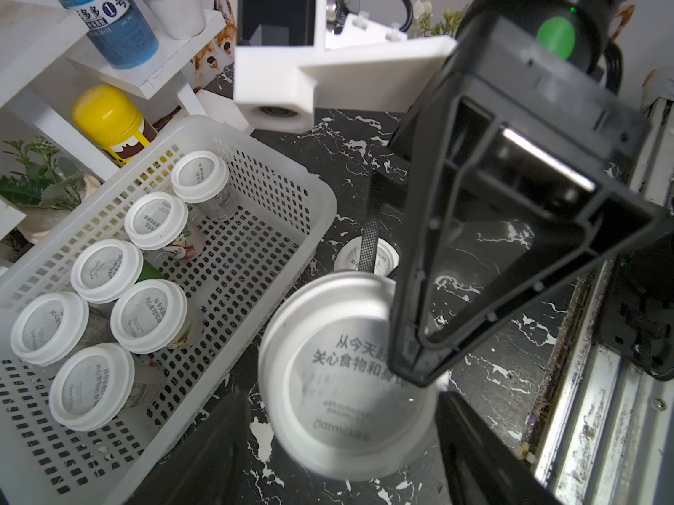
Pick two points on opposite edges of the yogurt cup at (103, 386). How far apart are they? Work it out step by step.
Real size ≈ 6.6 cm
Opposite edges: (85, 349), (117, 413)
Size in the image = √((117 - 85)² + (413 - 349)²) = 72 px
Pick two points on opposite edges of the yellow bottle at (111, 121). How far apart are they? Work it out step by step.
Real size ≈ 6.6 cm
Opposite edges: (93, 140), (131, 102)
Size in the image = √((131 - 93)² + (140 - 102)²) = 54 px
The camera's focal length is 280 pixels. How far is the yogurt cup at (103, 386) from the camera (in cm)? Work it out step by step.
Distance from the camera = focal length · real size / size in the image = 280 · 6.6 / 72 = 25.7 cm
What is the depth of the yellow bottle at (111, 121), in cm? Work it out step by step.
Distance from the camera = focal length · real size / size in the image = 280 · 6.6 / 54 = 34.2 cm
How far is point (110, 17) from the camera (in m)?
0.293
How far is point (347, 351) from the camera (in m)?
0.101
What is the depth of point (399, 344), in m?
0.093
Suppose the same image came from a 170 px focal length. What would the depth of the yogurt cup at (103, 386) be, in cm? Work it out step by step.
Distance from the camera = focal length · real size / size in the image = 170 · 6.6 / 72 = 15.6 cm
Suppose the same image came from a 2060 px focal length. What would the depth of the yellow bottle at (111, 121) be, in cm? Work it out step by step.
Distance from the camera = focal length · real size / size in the image = 2060 · 6.6 / 54 = 251.8 cm
